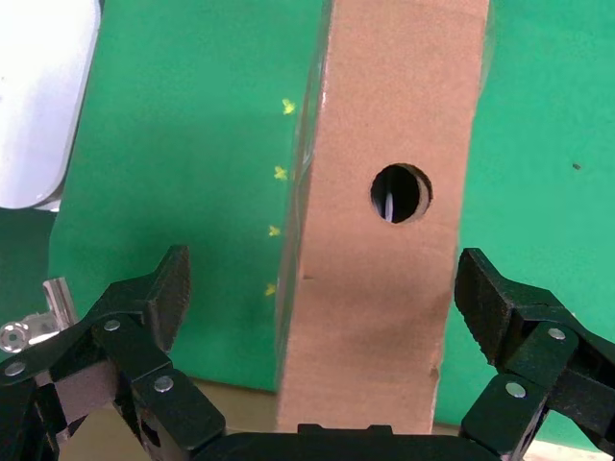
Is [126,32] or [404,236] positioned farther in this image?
[126,32]

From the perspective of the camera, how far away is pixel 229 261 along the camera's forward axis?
361 mm

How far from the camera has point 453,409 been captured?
0.36m

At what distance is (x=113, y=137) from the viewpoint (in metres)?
0.36

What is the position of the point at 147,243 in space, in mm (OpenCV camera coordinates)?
(-139, 11, 361)

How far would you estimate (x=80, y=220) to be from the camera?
0.36m

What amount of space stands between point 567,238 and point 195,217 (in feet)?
1.07

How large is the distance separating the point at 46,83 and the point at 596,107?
47.8cm

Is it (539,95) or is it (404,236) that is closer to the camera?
(404,236)

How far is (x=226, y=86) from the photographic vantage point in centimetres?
35.9

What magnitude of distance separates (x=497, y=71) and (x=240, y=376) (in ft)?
1.15

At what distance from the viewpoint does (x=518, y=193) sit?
37.1cm

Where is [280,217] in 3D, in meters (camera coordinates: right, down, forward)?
(-0.024, -0.011, 0.360)

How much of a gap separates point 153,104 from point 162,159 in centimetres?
4.9

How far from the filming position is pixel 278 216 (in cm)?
36.0

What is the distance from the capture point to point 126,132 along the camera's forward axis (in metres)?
0.36
